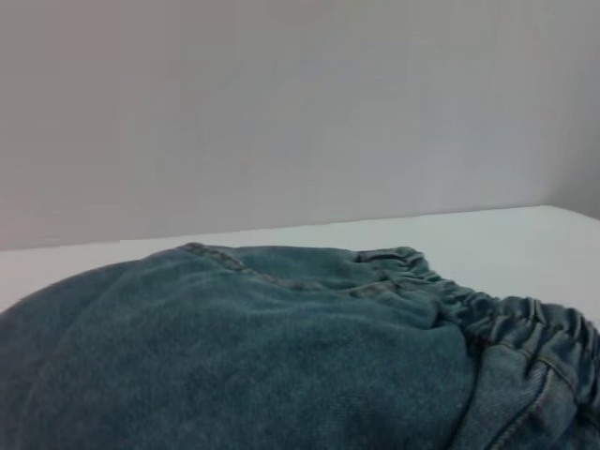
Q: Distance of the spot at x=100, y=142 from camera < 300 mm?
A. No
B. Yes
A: A.
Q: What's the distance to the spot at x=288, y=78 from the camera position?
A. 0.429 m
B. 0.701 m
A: A.
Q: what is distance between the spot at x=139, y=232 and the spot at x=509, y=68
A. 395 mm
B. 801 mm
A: A.
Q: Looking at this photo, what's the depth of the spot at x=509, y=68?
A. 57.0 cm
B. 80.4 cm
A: A.
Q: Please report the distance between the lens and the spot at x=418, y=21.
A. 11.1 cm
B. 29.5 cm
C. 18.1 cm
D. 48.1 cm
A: D.
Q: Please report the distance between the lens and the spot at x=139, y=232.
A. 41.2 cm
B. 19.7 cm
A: A.
